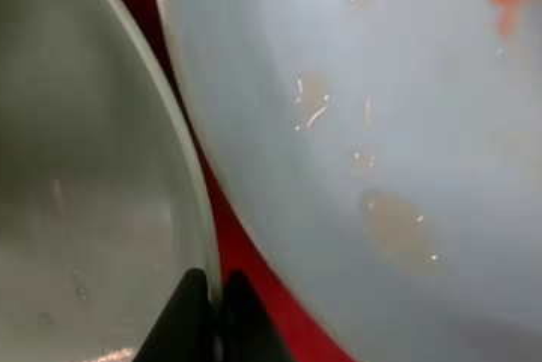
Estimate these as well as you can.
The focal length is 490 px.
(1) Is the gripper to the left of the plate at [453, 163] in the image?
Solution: Yep.
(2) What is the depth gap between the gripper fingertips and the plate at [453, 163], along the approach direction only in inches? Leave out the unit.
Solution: 0.3
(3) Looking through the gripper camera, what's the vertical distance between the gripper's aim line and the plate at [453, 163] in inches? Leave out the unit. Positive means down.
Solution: -1.0
